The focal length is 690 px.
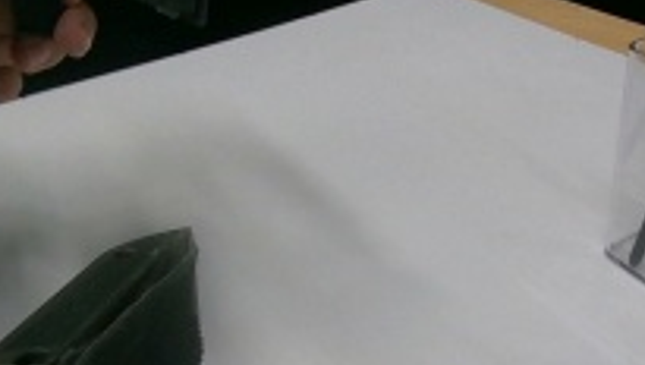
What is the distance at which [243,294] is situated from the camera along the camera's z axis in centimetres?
32.0

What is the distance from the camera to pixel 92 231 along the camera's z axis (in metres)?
0.381

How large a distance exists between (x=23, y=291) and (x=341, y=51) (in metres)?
0.303

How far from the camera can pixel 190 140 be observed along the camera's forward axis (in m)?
0.459

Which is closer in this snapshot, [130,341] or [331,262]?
[130,341]

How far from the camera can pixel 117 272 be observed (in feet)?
0.265

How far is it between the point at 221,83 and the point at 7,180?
163 mm

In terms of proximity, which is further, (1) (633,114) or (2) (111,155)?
(2) (111,155)

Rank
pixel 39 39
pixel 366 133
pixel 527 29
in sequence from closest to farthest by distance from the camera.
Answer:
1. pixel 39 39
2. pixel 366 133
3. pixel 527 29

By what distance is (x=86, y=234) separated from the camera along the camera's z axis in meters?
0.380

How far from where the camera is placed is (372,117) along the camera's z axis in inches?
17.78

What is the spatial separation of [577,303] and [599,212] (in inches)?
2.75

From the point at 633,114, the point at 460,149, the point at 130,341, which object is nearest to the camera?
the point at 130,341

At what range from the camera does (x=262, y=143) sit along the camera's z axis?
44.1 centimetres

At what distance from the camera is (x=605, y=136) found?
1.292 ft

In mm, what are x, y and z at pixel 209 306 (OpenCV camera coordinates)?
(-51, 57, 316)

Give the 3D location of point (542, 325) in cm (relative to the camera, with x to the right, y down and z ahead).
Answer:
(9.2, 6.0, 27.5)

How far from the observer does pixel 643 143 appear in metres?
0.261

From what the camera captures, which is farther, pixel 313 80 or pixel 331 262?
pixel 313 80

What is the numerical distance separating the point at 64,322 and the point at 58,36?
230 mm

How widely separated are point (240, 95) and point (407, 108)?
0.409 feet

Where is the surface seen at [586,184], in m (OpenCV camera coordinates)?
(0.142, 0.001, 0.355)
